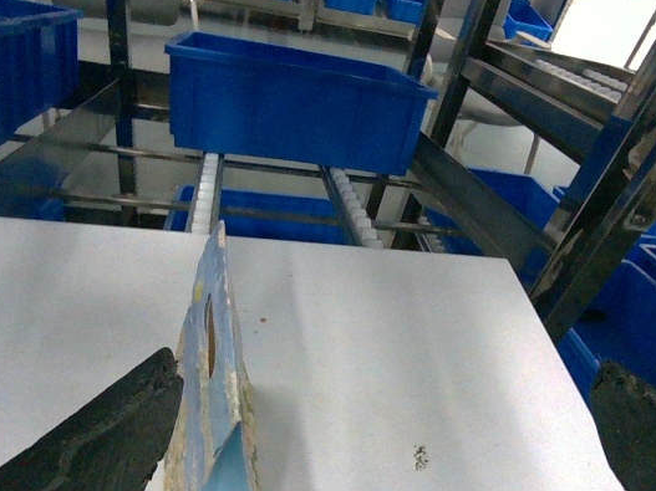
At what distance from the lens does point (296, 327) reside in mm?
436

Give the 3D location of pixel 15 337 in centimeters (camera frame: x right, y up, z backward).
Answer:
(-23.6, -7.0, -38.0)

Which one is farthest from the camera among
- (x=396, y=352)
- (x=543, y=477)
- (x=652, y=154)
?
(x=652, y=154)

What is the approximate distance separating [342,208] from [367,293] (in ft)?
1.116

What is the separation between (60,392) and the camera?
1.155 feet

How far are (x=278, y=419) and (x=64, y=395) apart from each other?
15.0 cm

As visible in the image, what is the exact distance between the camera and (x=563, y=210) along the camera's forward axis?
586 mm

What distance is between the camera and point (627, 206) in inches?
22.98

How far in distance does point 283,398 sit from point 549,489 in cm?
20.7

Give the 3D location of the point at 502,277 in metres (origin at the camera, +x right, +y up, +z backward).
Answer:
(0.194, -0.036, -0.547)

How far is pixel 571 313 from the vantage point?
69.9 cm

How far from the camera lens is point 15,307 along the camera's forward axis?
0.400m

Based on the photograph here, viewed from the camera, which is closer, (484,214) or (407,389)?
(407,389)

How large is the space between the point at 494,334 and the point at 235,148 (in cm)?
60.6

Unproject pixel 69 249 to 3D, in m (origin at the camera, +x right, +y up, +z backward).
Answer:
(-0.235, -0.003, -0.459)

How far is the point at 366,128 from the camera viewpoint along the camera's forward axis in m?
0.923

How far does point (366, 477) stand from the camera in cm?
33.8

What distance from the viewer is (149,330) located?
40.6 centimetres

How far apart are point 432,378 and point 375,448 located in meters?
0.089

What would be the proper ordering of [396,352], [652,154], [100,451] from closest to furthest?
[100,451] → [396,352] → [652,154]

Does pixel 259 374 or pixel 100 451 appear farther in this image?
pixel 259 374

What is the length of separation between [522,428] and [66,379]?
351 millimetres

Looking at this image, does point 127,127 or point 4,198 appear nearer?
point 4,198
